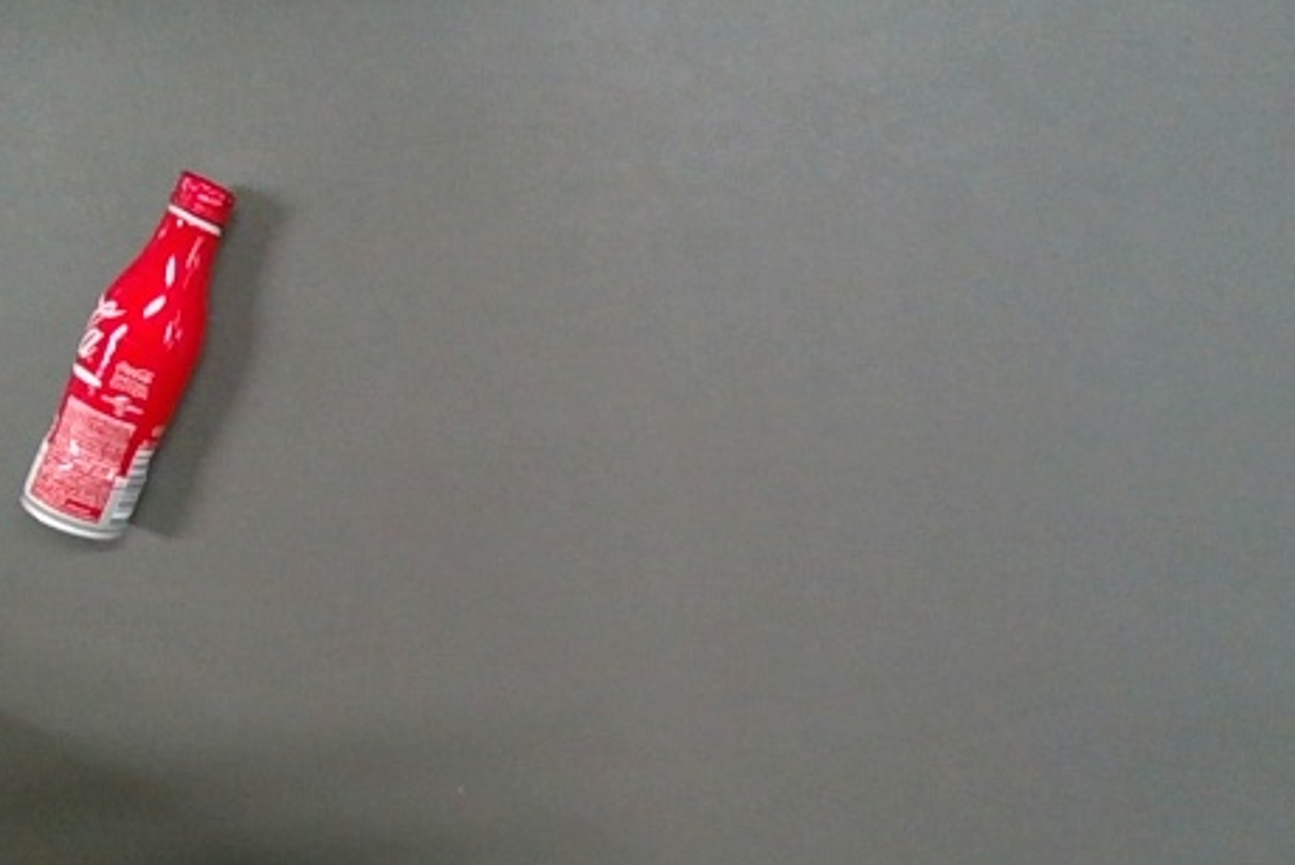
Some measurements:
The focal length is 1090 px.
### is there a bottle here
Answer yes or no.
yes

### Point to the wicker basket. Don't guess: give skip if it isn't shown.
skip

